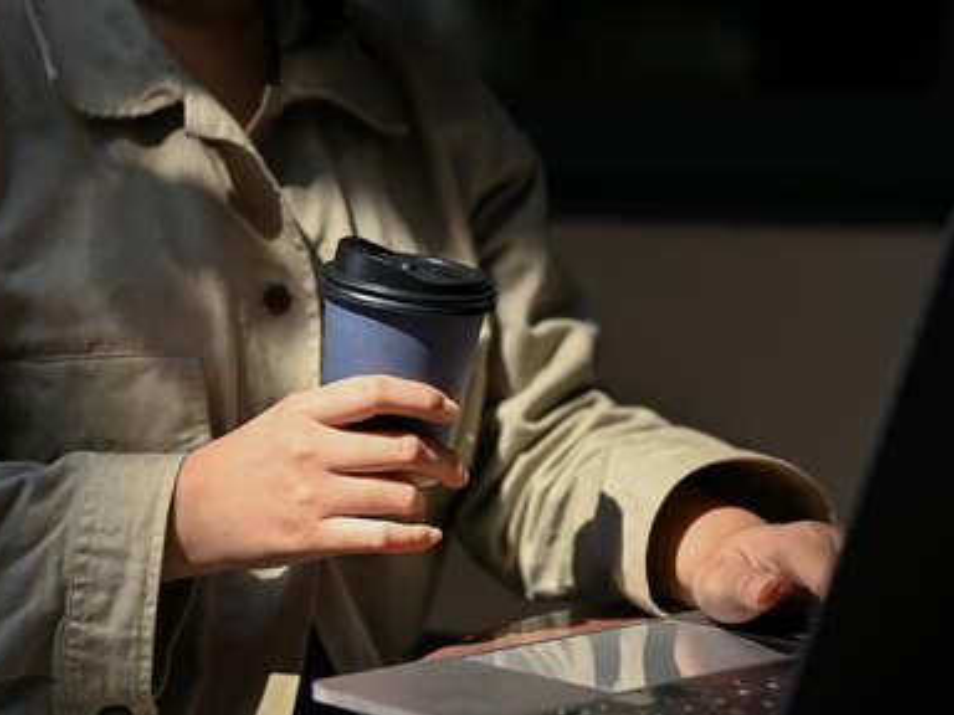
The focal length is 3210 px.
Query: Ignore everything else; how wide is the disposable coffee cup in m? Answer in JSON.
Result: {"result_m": 0.09}
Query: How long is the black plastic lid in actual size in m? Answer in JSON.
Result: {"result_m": 0.09}
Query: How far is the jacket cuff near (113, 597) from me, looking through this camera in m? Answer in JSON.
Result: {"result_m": 1.77}
